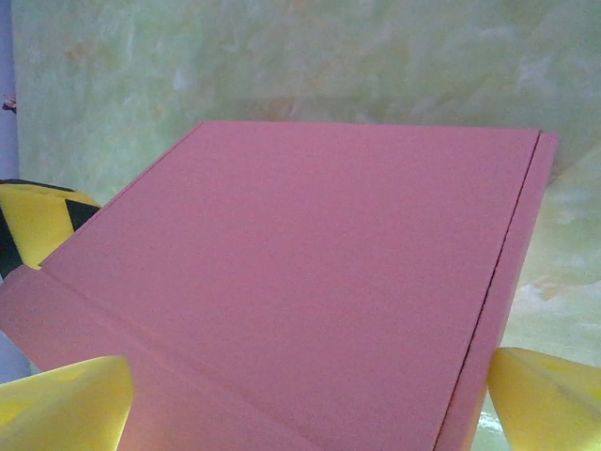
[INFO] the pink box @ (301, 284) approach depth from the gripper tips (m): 0.03
